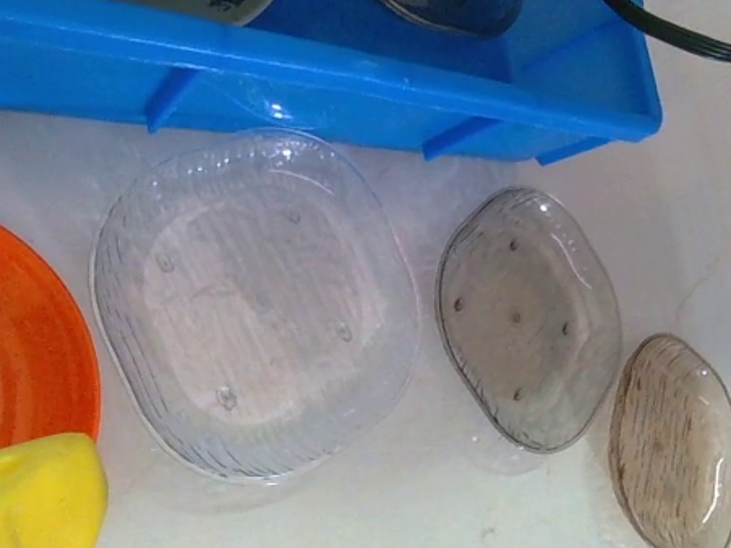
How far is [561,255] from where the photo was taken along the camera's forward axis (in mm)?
413

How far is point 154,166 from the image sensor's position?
274 mm

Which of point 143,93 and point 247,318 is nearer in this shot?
point 143,93

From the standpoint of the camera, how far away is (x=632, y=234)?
47.0 cm

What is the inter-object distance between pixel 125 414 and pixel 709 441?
0.417 meters

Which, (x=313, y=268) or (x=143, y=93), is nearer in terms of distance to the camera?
(x=143, y=93)

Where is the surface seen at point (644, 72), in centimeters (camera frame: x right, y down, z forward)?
(15.5, -11.2, 33.7)

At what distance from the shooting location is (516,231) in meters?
0.396

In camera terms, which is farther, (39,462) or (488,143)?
(488,143)

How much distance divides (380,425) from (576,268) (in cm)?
17.9

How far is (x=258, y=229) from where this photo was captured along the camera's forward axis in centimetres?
30.0

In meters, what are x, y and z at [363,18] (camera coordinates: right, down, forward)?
(-0.001, -0.143, 0.349)

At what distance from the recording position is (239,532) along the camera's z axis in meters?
0.273

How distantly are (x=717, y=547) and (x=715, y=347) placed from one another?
15.1 cm

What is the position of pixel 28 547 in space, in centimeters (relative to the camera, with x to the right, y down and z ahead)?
(-4.2, 3.4, 8.4)

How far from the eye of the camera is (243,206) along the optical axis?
29.7 centimetres

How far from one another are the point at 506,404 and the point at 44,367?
0.782 feet

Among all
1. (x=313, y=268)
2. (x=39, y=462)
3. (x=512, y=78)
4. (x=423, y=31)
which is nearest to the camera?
(x=39, y=462)

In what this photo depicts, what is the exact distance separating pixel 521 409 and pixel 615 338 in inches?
3.83

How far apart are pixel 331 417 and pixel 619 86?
0.240 metres

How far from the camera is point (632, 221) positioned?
47.3 centimetres

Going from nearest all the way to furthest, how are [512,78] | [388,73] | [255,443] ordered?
[388,73], [255,443], [512,78]

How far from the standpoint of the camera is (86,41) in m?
0.177
